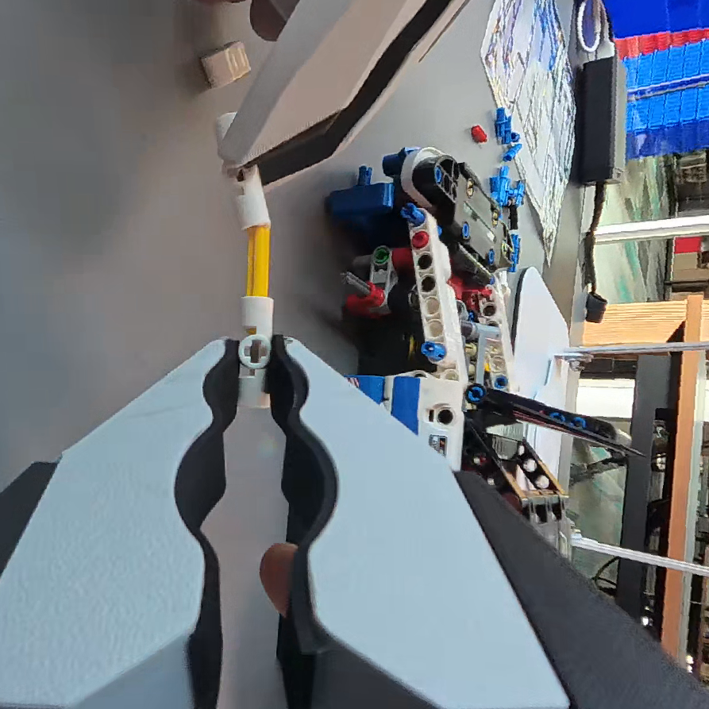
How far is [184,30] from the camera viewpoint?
168 millimetres

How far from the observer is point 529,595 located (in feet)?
0.253

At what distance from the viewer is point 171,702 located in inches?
2.57

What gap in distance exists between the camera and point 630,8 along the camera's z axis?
2.348 feet

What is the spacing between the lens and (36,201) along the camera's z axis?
127 mm

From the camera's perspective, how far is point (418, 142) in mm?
304

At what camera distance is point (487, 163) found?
392 mm

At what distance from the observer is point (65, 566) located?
0.237 ft

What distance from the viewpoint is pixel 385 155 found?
0.275m
